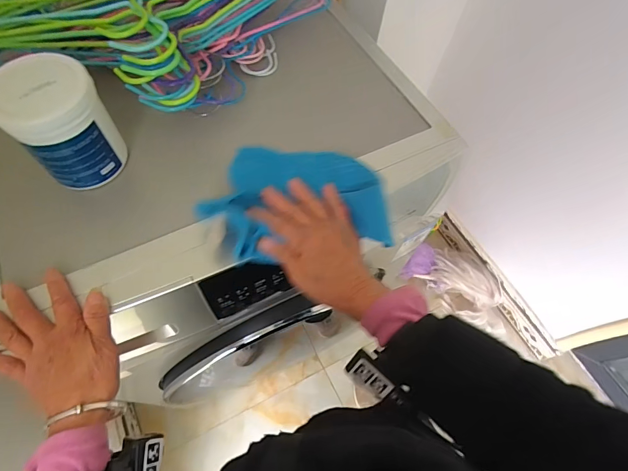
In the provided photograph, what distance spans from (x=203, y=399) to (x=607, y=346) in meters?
1.157

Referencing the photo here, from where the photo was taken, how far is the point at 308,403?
1.090 meters

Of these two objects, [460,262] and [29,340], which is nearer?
[29,340]

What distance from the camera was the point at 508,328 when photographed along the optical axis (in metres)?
1.187

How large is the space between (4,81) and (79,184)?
11.9 cm

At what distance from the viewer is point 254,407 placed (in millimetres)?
1085

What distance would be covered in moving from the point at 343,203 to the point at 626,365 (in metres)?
1.133

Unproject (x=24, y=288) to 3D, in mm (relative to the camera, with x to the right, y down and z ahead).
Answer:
(-299, 55, 357)

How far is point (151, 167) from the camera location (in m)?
0.477

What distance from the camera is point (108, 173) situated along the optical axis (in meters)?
0.412

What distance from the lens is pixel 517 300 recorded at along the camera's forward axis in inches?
45.65

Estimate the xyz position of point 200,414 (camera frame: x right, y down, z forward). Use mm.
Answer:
(-326, 512, 1022)

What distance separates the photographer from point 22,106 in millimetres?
327

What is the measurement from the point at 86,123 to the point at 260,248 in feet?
0.709

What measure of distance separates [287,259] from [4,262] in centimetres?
30.6

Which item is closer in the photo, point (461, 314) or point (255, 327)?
point (255, 327)

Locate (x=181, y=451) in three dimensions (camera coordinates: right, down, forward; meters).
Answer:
(-0.370, 0.599, 0.991)

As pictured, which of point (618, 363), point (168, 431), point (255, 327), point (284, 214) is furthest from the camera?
point (618, 363)

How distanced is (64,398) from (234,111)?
43.0 centimetres

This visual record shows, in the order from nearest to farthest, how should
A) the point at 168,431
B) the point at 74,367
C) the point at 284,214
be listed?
the point at 74,367 → the point at 284,214 → the point at 168,431

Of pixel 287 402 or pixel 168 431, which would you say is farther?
pixel 287 402

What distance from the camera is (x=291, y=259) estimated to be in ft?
1.198

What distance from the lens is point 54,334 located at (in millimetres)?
323
